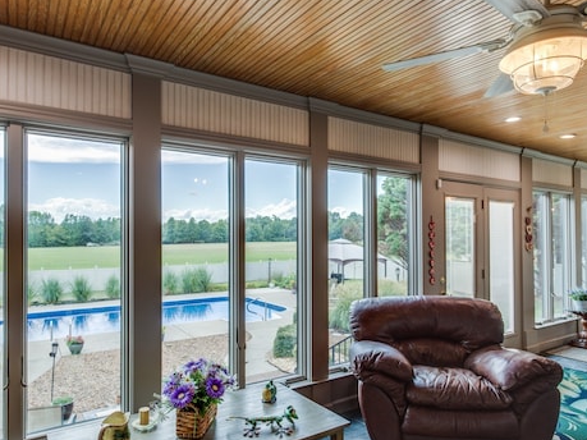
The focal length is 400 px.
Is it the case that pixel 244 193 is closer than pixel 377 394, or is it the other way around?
pixel 377 394

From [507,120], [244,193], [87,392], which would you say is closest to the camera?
[87,392]

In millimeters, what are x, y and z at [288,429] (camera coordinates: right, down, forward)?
(-30, 1092, 2073)

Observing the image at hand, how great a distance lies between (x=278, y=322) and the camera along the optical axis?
11.5 ft

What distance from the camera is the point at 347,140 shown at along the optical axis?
12.6 feet

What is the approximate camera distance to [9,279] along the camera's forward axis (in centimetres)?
231

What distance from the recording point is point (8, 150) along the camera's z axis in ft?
7.69

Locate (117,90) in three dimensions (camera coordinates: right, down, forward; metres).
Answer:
(-1.20, -0.88, 2.68)

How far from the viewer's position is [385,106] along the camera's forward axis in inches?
151

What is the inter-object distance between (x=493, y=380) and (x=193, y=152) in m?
2.76

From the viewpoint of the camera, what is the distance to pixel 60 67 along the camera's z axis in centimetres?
247

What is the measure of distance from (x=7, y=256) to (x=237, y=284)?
157 cm

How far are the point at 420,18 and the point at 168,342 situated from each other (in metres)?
2.68

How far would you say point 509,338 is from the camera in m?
5.26

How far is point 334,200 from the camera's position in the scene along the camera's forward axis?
386cm

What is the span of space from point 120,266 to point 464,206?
3990 millimetres

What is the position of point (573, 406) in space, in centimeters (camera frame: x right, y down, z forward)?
(262, 175, 385)

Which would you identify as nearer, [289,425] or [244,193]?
[289,425]

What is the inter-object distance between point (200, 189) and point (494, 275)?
403 centimetres

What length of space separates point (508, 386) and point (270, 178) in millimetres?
2343

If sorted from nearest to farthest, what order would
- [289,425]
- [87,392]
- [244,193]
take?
[289,425] < [87,392] < [244,193]

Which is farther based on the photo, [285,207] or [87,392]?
[285,207]

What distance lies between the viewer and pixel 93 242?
2.68 metres
